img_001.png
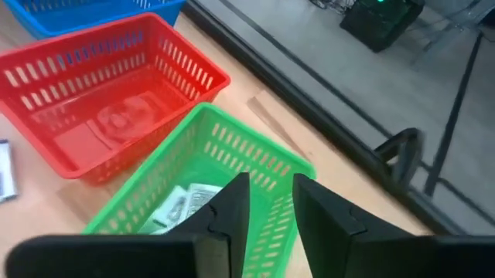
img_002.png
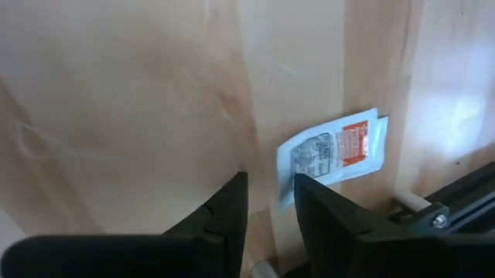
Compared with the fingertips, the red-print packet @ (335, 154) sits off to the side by 3.4 cm right.
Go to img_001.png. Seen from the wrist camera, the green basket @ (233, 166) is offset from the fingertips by 2.5 cm left.
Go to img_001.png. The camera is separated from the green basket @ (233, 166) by 23.6 cm.
